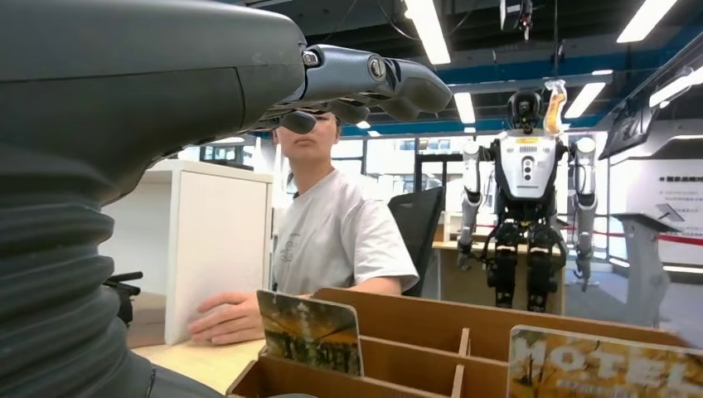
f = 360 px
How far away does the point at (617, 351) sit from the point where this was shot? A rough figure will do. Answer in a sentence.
It's 11 centimeters away.
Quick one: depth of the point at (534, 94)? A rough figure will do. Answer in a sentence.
I'd estimate 182 centimeters.
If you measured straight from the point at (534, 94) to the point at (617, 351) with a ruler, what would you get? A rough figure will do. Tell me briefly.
Roughly 201 centimeters.
